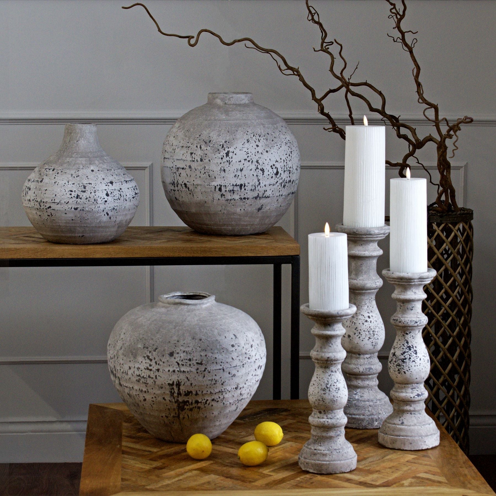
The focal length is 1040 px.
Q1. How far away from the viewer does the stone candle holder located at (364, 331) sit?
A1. 230.8 centimetres

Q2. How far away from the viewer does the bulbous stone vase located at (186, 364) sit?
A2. 221.9 centimetres

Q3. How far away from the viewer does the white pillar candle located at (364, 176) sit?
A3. 226.4 centimetres

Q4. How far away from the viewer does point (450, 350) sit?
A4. 279.5 centimetres

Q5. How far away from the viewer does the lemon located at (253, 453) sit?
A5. 216.0 centimetres

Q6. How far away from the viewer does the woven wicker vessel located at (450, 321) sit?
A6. 275.4 centimetres

